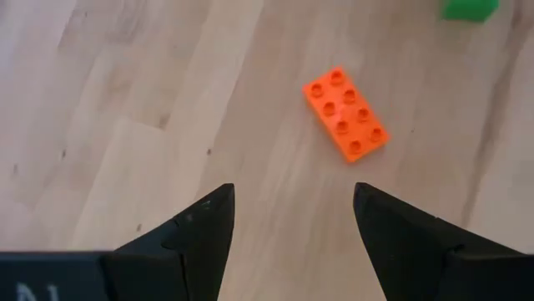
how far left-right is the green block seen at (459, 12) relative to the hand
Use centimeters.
12.6 right

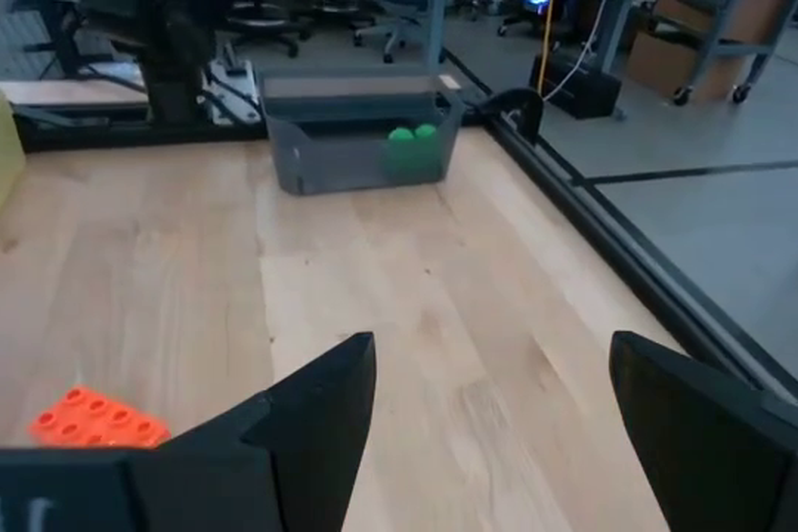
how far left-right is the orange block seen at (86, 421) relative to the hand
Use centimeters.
20.0 left

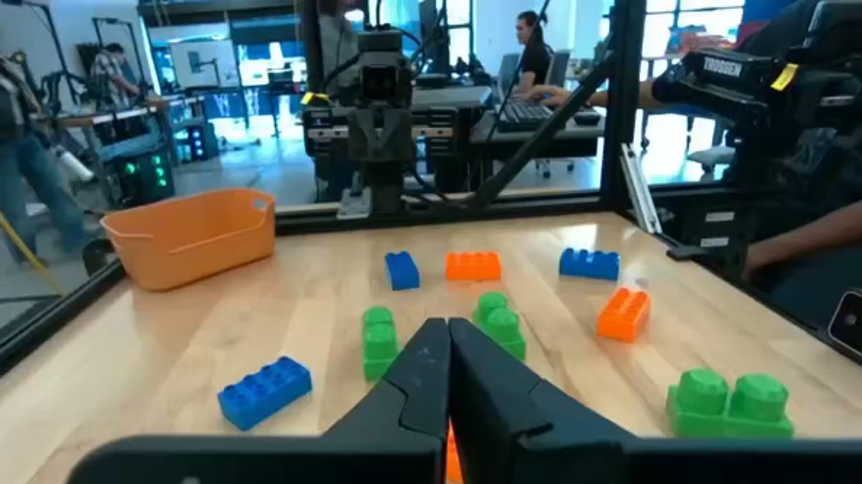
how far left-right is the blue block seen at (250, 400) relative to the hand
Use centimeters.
12.0 left

